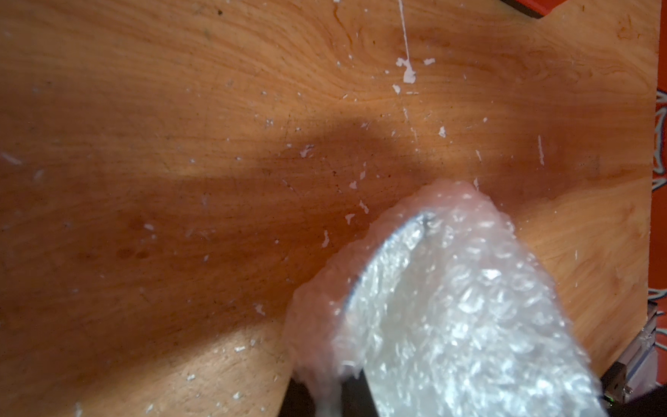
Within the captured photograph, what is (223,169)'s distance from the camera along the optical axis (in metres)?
0.11

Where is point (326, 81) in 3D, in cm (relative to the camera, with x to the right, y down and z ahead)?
(-0.4, -6.1, 13.0)

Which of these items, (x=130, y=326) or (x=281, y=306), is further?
(x=281, y=306)

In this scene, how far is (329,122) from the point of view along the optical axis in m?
0.13

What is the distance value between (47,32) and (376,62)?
0.14 meters

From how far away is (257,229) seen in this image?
0.12 metres

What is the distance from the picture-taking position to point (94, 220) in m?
0.09

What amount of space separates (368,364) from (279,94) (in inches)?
4.65

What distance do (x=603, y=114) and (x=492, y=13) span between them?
9.66 inches

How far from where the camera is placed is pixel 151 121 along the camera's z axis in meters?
0.09

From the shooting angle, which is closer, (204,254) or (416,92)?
(204,254)

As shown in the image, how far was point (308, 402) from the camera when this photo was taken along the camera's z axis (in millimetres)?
66

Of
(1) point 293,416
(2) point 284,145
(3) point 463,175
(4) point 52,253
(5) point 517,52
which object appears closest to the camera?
(1) point 293,416

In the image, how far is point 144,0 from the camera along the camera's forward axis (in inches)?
3.57

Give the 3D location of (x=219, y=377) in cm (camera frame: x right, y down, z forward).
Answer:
(-5.1, 7.1, 11.2)

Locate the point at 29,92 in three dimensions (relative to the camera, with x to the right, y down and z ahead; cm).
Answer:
(-9.8, -3.5, 7.7)

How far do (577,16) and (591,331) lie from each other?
357 mm

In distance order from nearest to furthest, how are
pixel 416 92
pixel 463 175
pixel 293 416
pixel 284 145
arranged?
pixel 293 416 < pixel 284 145 < pixel 416 92 < pixel 463 175

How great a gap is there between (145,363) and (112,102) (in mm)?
93

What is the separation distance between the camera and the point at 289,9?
119 millimetres

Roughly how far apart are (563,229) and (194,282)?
356 mm

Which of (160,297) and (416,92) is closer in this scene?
(160,297)

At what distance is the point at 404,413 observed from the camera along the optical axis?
0.10 metres
